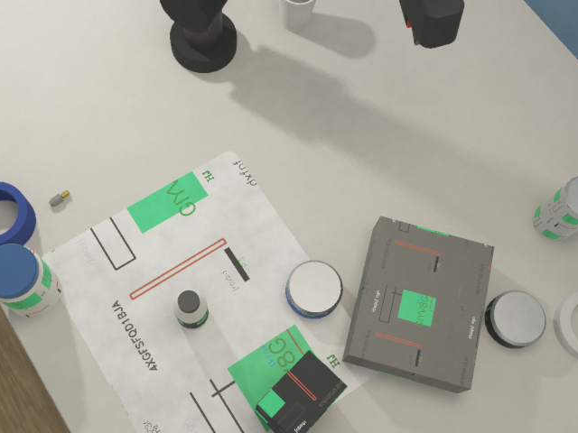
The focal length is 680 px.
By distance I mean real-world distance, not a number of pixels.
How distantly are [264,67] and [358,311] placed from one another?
0.47 meters

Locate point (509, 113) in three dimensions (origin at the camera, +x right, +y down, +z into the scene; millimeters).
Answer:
(381, -179, 1179)

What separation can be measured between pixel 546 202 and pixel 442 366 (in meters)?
0.32

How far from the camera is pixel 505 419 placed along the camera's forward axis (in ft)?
3.29

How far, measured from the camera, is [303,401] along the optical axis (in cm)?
83.3

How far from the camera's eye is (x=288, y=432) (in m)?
0.82

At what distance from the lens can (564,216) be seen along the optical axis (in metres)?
1.02

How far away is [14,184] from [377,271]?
0.58 metres

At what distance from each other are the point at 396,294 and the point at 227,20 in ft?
1.80

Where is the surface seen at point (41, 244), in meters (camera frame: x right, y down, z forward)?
(-0.382, 0.044, 1.042)

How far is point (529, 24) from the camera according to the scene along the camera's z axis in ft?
4.08

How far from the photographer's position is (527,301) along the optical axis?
3.378ft

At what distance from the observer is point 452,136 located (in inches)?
45.49

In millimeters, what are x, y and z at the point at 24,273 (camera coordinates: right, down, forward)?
(-351, 76, 899)

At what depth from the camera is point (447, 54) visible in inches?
47.67

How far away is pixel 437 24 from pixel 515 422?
591 mm

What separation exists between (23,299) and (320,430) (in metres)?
0.45

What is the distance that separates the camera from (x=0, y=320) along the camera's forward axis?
5.601 ft
